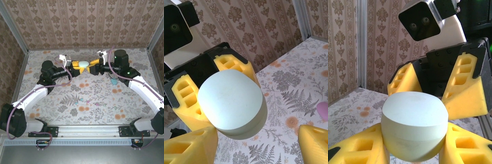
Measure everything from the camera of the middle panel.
Query: which way to nudge the arm for the pink egg-shaped case at (326,111), left or right
Result: right
